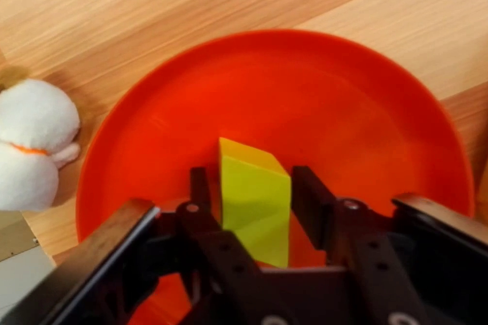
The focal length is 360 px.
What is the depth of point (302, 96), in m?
0.171
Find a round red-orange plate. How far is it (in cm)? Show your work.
Pixel: (289, 91)
Opposite edges: (94, 140), (447, 118)
Apparent size = √((447 − 94)² + (140 − 118)²) = 354 px
Real size ≈ 15.3 cm
Distance from the camera = focal length × real size / apparent size = 360 × 15.3 / 354 = 15.6 cm
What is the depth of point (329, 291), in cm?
8.9
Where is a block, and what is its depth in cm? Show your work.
Pixel: (255, 179)
Opposite edges: (222, 202), (289, 202)
Apparent size = 289 − 222 = 67 px
Real size ≈ 3.0 cm
Distance from the camera = focal length × real size / apparent size = 360 × 3.0 / 67 = 16.1 cm
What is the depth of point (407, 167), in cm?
17.2
